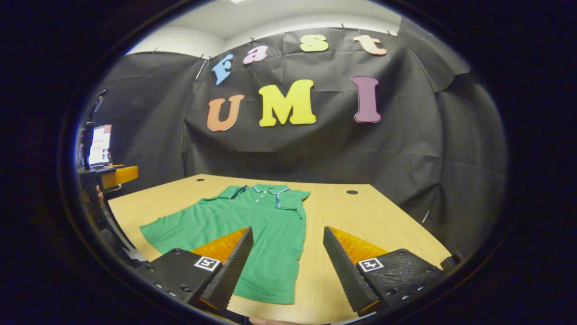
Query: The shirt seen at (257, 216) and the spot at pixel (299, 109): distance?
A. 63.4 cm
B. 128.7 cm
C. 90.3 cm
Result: A
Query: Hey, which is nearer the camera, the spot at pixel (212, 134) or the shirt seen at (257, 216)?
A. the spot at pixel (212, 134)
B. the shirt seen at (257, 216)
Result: B
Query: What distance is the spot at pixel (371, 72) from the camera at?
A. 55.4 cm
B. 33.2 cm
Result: A
